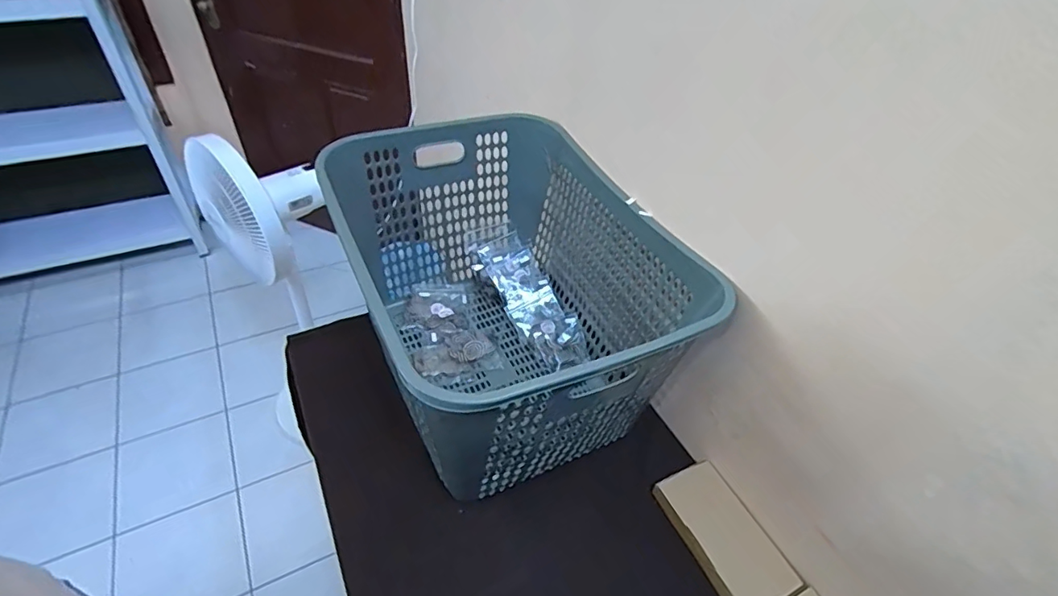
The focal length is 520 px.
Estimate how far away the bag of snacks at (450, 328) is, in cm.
98.3
